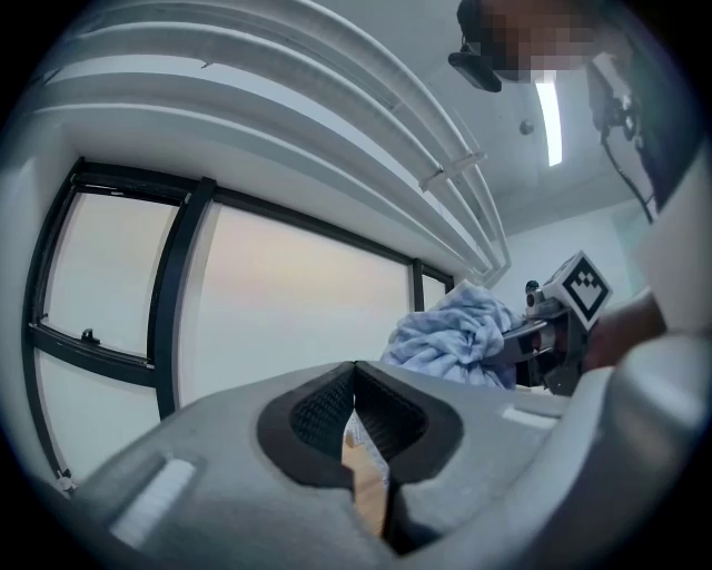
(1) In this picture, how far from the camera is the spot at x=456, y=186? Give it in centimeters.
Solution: Along the camera's viewing axis, the spot at x=456, y=186 is 201.4cm out.
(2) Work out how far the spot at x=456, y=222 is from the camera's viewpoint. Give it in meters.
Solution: The camera sees the spot at x=456, y=222 at a depth of 1.417m.
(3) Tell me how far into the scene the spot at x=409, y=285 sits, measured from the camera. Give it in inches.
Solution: From where the picture was taken, the spot at x=409, y=285 is about 60.1in away.
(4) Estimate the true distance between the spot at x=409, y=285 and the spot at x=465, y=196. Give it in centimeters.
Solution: The vector from the spot at x=409, y=285 to the spot at x=465, y=196 has a length of 203.9cm.
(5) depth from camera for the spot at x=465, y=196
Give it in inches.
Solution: The estimated depth of the spot at x=465, y=196 from the camera is 88.7in.
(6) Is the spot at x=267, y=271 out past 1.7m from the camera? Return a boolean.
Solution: False
